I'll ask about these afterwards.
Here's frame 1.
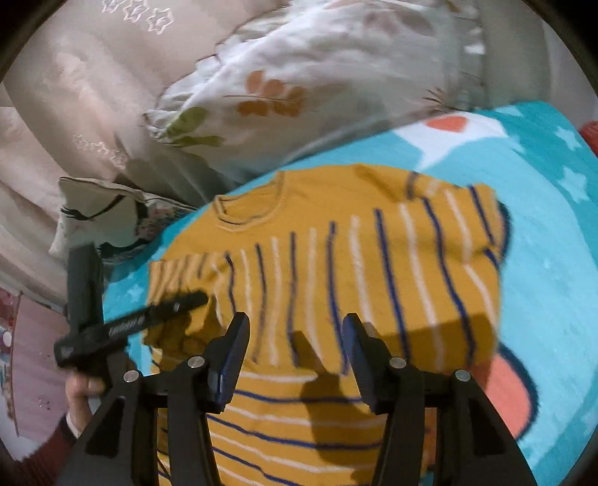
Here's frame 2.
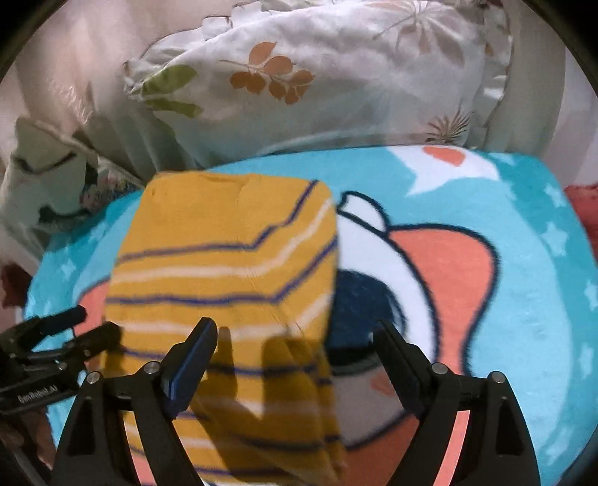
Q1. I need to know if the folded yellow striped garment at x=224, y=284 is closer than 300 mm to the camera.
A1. Yep

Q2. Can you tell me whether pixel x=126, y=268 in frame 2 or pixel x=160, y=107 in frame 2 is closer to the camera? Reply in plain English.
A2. pixel x=126, y=268 in frame 2

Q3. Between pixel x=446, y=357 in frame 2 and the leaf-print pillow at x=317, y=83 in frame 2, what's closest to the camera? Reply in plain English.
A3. Pixel x=446, y=357 in frame 2 sits closer.

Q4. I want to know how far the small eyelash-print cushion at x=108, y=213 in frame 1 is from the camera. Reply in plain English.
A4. Its depth is about 325 mm.

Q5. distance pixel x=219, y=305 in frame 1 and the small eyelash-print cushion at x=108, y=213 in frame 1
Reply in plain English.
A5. About 316 mm, straight-line.

